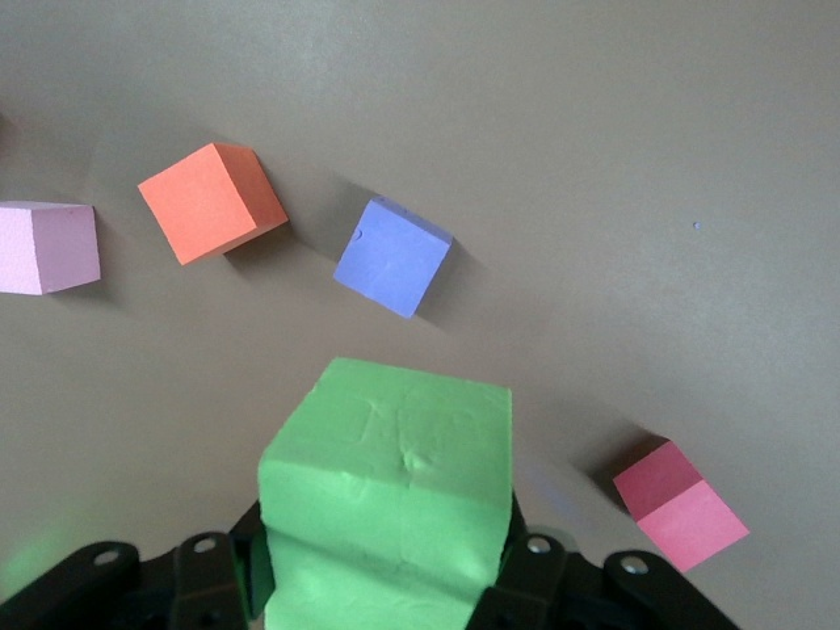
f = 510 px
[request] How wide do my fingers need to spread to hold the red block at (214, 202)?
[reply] 3.2 inches.
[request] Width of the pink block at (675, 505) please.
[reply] 2.3 inches.
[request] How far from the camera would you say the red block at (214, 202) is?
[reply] 13.1 inches.
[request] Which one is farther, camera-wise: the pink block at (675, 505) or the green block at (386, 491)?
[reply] The pink block.
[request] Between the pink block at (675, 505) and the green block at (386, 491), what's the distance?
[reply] 13.2 inches.
